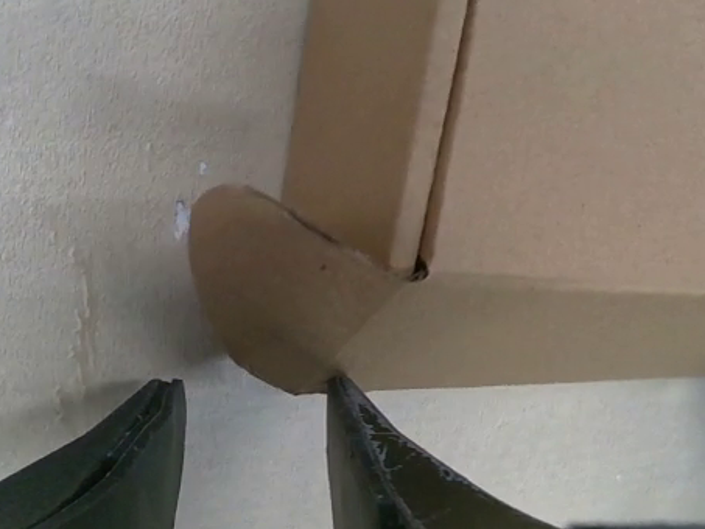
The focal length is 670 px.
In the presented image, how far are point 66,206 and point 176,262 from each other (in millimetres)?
27

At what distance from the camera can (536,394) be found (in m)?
0.216

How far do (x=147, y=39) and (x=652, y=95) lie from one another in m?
0.101

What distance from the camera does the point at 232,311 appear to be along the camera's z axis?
0.494ft

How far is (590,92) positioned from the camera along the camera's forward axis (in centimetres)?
12.6

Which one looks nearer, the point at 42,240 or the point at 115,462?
the point at 115,462

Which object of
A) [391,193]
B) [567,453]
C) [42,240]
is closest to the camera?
[391,193]

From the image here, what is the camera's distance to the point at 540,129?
12.2 cm

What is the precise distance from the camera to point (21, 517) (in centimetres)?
6.9

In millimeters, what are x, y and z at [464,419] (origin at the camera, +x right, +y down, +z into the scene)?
(33, 47, 205)

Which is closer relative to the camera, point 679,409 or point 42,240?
point 42,240

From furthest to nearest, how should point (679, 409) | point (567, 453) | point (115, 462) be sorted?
point (679, 409), point (567, 453), point (115, 462)

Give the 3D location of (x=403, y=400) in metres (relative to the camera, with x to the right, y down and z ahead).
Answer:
(0.014, 0.039, 0.192)

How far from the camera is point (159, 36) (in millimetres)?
137

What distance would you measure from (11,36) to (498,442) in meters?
0.175

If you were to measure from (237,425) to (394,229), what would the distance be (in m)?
0.081

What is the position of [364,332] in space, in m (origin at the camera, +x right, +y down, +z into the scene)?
(0.002, 0.013, 0.131)

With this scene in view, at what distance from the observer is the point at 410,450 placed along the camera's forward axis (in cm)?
10.0

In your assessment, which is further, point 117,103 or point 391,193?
point 117,103

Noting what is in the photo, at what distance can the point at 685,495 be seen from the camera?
0.884 feet

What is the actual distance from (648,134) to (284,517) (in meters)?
0.131

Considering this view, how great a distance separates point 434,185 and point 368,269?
0.060 feet

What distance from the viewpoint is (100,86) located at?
134 mm
